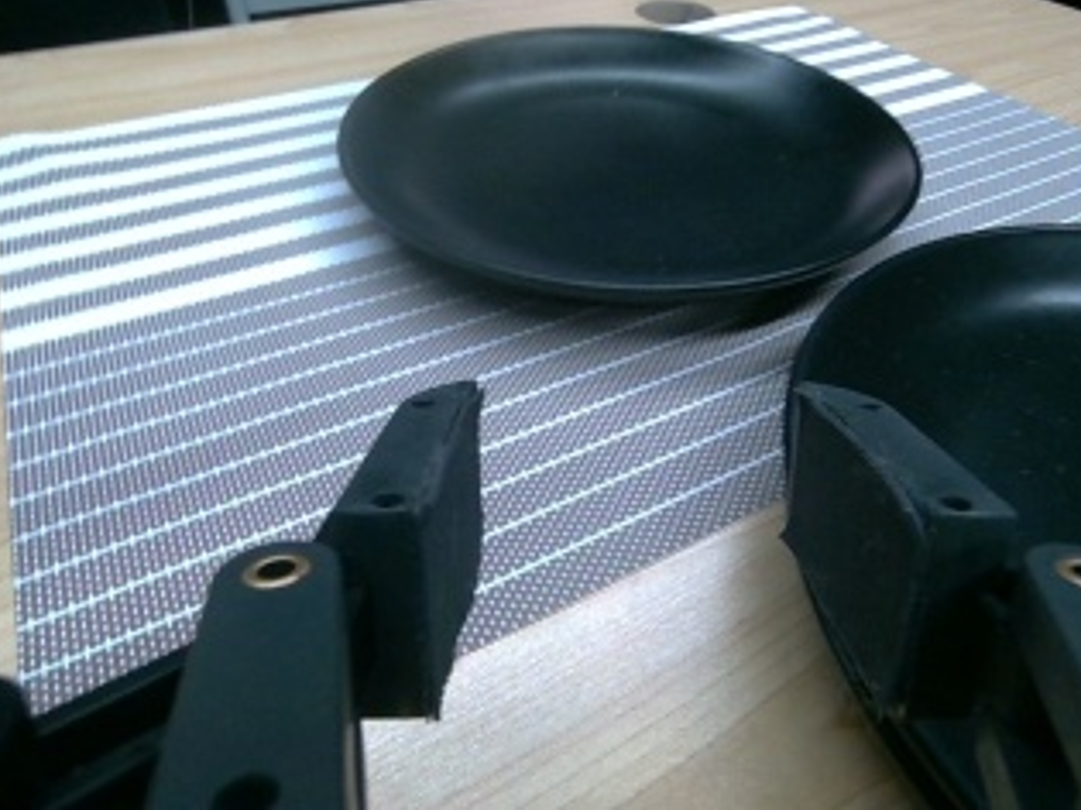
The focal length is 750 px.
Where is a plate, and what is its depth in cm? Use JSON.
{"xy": [598, 163], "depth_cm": 29.7}
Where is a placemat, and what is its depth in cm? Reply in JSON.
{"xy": [231, 324], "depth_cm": 23.1}
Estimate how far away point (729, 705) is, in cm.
15.1
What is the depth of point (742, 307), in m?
0.24
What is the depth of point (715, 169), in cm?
29.5
